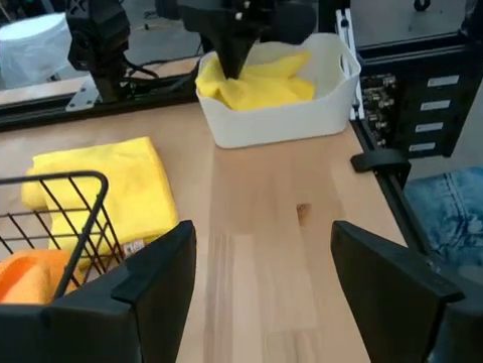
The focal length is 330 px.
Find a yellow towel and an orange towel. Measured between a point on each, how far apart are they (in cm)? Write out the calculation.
Yellow towel: at (268, 86), depth ≈ 39.0 cm
Orange towel: at (20, 281), depth ≈ 24.1 cm
Gap in the image plane ≈ 27.6 cm
Depth gap = 39.0 − 24.1 = 14.9 cm
Straight-line distance = √(gap in the image plane² + depth gap²) = √(27.6² + 14.9²) = 31.4 cm
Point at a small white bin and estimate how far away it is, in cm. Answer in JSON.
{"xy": [317, 117], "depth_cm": 40.3}
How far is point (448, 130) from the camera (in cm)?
57.8
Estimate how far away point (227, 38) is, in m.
0.358
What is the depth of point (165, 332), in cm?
7.6
